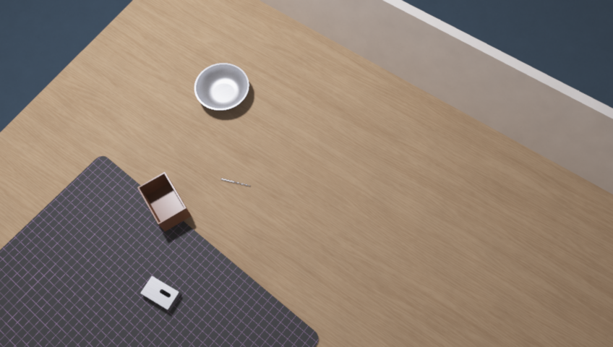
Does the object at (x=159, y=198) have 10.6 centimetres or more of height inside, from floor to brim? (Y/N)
N.
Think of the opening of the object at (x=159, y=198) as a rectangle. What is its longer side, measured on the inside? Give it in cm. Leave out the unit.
8.7
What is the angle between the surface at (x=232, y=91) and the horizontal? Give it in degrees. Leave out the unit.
0
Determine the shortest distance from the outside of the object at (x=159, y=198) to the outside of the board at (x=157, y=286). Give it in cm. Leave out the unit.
9.4
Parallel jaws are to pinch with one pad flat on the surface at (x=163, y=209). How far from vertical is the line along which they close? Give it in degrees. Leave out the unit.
0
